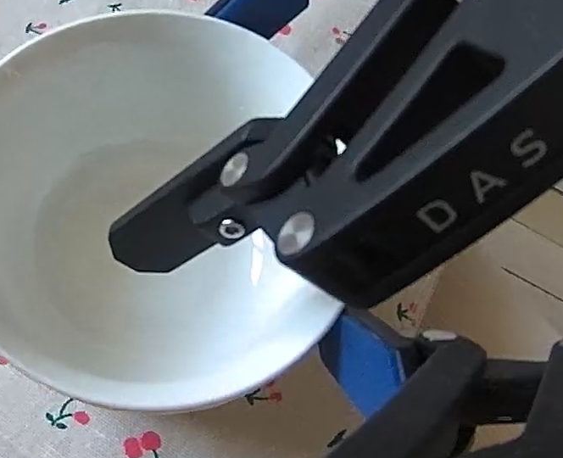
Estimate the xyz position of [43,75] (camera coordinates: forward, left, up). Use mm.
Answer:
(157, 63, 41)

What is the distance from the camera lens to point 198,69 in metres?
0.17

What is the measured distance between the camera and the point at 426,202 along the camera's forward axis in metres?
0.09

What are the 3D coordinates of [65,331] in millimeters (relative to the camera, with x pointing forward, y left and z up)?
(150, 53, -26)

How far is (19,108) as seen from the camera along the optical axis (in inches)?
6.07

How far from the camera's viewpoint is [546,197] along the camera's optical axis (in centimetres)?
90.0

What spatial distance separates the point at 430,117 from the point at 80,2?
237 millimetres

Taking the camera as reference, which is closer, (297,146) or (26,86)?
(297,146)

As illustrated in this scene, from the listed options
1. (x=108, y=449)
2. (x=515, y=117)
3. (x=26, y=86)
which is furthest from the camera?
(x=108, y=449)

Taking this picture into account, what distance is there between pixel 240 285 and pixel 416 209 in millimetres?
96

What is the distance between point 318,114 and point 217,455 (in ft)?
0.44

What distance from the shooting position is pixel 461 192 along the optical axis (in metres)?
0.08

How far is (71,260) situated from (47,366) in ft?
0.16

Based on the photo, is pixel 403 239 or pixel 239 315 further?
pixel 239 315

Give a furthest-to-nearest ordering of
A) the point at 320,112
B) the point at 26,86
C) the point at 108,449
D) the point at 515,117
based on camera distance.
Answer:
the point at 108,449 > the point at 26,86 > the point at 320,112 > the point at 515,117

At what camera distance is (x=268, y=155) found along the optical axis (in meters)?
0.11

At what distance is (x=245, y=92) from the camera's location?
0.17m

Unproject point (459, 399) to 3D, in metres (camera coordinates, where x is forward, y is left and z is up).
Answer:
(0.089, -0.027, -0.025)

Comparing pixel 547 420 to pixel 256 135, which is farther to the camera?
pixel 256 135

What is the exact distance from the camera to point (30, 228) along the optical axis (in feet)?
0.52

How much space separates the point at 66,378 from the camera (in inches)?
4.71

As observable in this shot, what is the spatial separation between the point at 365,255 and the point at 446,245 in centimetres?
1.2
